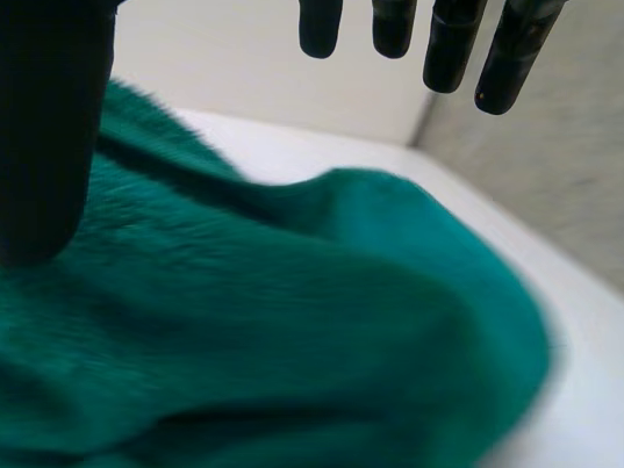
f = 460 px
shallower of the point at x=413, y=156 and the point at x=158, y=67:
The point at x=158, y=67.
the point at x=599, y=227 depth:
60.6 cm.
dist the point at x=151, y=52 to the point at x=599, y=227:
65.5 cm.
